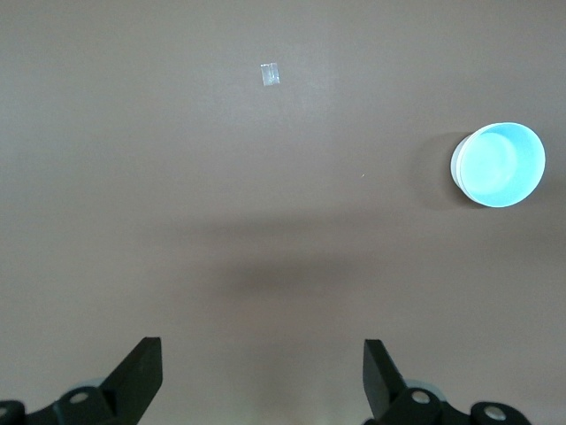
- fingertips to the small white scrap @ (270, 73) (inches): 17.4
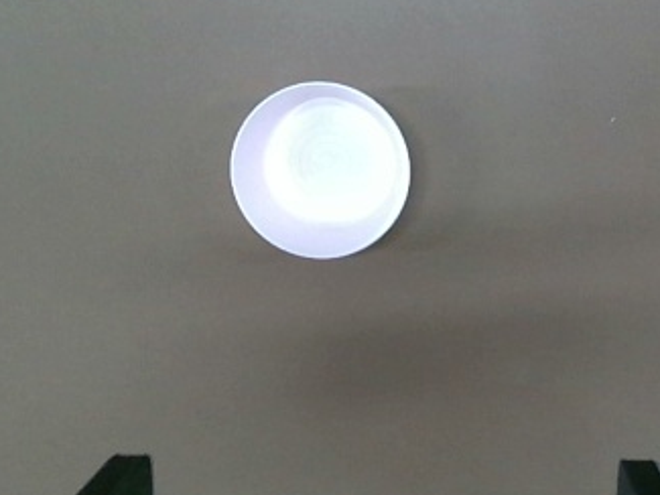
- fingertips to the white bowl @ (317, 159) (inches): 16.4
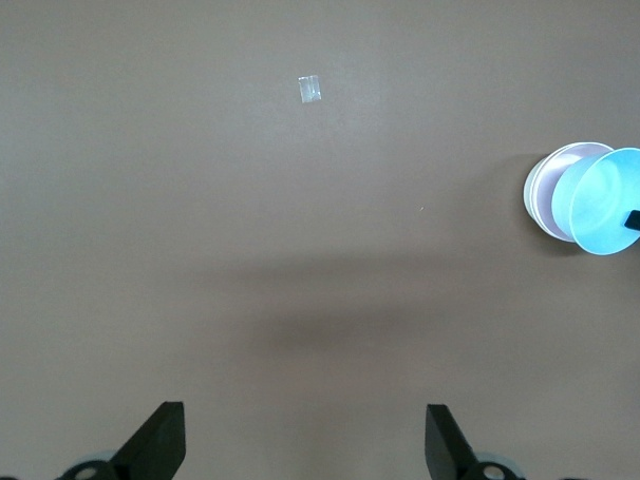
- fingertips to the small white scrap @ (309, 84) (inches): 17.4
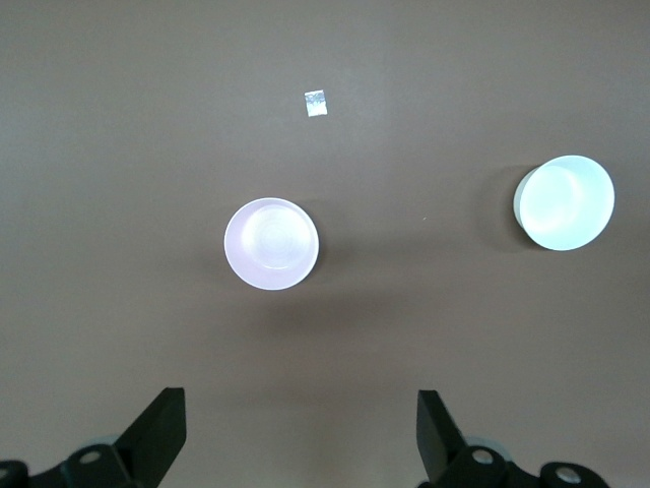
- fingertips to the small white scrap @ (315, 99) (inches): 16.7
